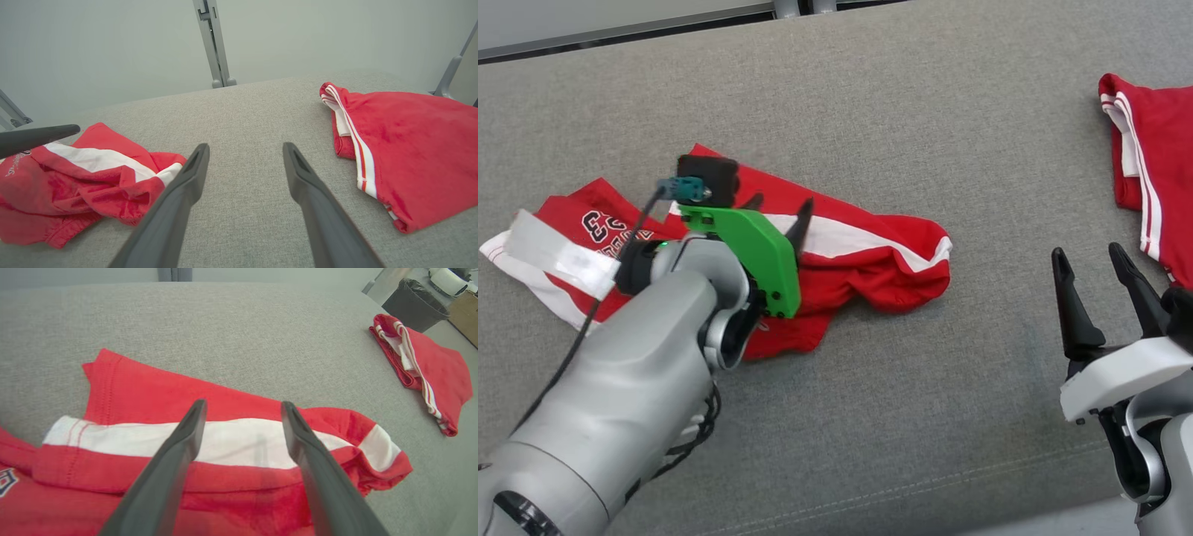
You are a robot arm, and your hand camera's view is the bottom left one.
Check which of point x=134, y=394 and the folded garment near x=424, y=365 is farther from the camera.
folded garment near x=424, y=365
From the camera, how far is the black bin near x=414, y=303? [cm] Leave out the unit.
88.9
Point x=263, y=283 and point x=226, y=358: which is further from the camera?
point x=263, y=283
